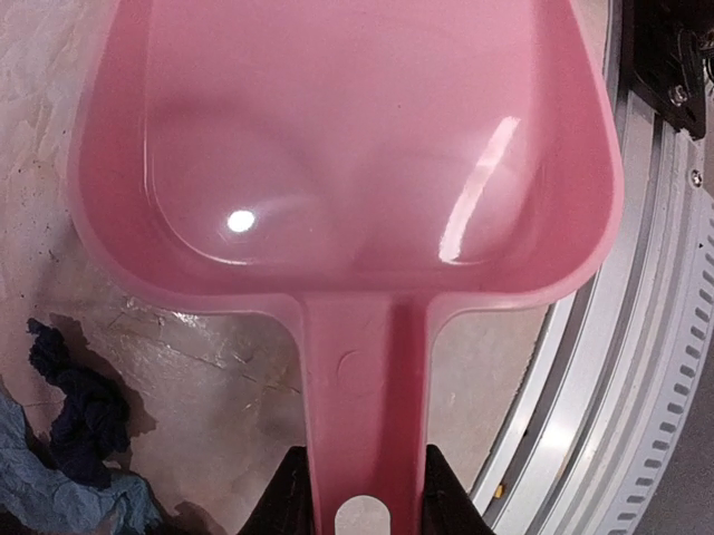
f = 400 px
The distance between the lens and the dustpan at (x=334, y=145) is 11.6 cm.
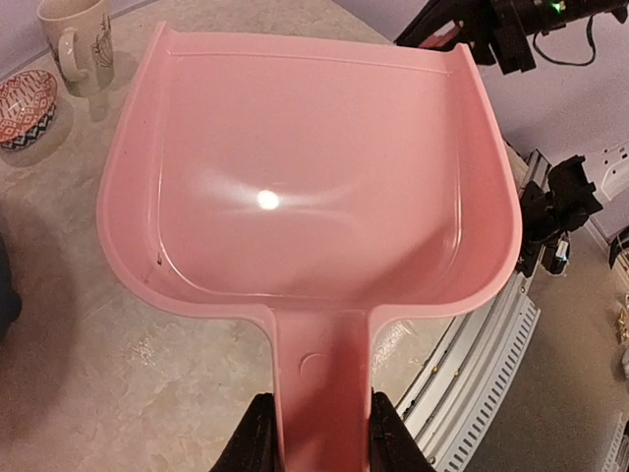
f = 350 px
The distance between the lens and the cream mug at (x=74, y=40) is 28.2 cm.
